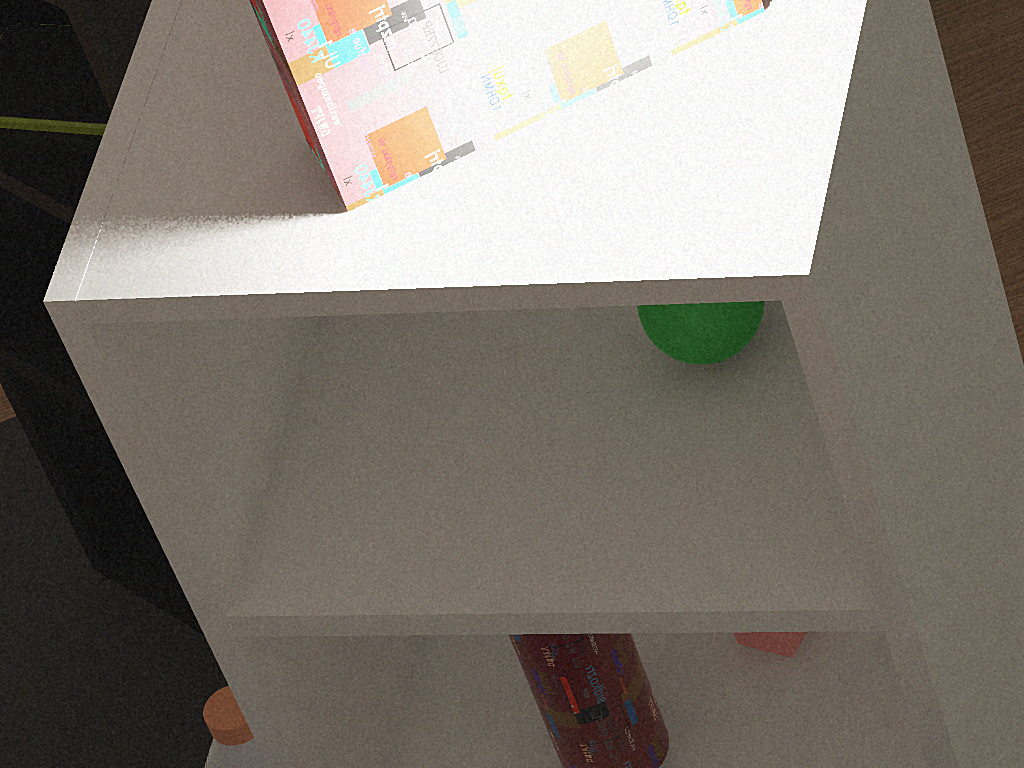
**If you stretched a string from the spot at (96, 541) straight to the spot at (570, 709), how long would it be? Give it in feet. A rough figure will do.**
2 ft

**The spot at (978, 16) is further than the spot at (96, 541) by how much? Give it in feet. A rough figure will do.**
5 ft

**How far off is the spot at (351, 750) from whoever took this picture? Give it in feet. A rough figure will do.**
7 ft

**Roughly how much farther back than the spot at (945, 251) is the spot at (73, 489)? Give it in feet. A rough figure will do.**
2 ft

